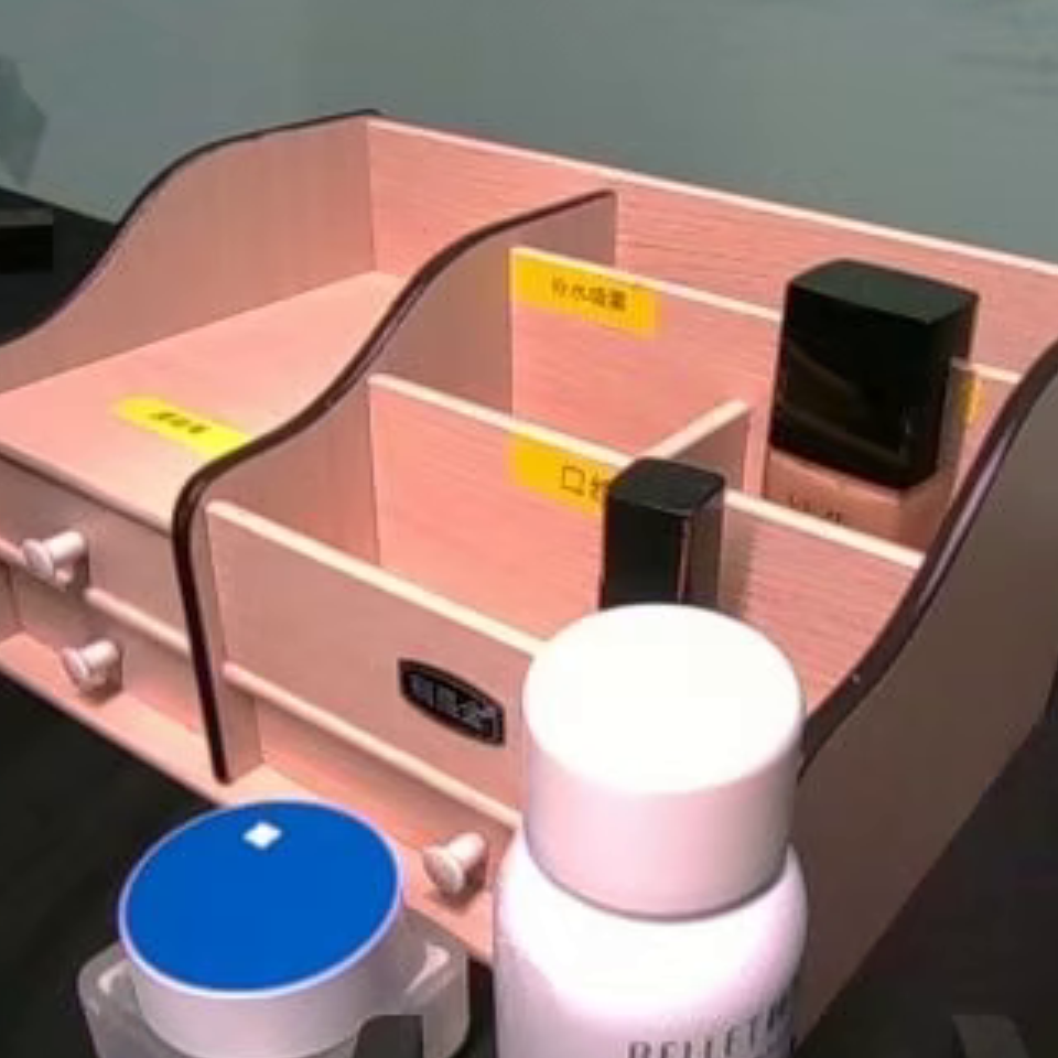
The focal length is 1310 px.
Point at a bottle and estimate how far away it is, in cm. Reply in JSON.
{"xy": [652, 884], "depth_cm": 15.9}
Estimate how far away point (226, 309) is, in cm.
43.0
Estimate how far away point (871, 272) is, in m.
0.293
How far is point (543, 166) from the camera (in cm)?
41.4
